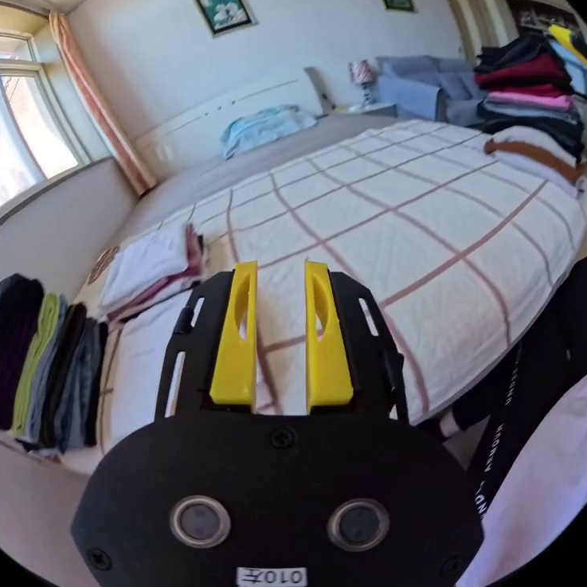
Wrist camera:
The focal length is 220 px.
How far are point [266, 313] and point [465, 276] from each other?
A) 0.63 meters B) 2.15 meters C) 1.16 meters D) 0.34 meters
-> D) 0.34 meters
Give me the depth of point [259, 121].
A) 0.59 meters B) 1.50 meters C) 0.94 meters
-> B) 1.50 meters
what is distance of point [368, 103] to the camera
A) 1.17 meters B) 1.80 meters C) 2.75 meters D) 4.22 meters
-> B) 1.80 meters
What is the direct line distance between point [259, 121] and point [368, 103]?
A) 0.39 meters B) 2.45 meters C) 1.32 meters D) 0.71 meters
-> C) 1.32 meters
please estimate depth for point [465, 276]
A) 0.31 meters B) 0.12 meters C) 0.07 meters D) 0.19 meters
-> A) 0.31 meters
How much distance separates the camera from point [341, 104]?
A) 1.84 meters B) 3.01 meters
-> A) 1.84 meters
